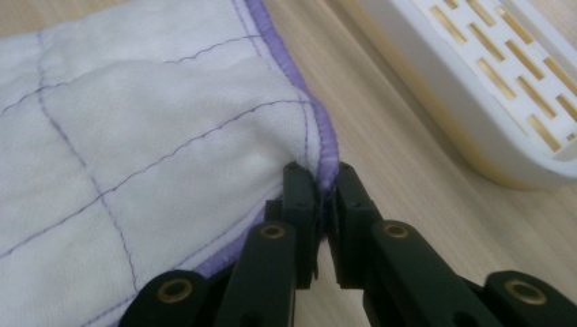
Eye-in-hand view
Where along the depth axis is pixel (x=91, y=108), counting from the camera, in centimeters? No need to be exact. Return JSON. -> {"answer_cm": 10}
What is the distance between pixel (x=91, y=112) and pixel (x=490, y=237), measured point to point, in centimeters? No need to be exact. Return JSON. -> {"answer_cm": 16}
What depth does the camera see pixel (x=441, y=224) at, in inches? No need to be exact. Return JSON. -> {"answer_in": 5}
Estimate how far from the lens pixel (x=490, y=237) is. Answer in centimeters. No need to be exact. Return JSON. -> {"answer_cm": 12}
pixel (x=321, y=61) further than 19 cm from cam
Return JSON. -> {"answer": false}
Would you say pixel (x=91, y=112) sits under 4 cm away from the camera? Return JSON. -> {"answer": false}
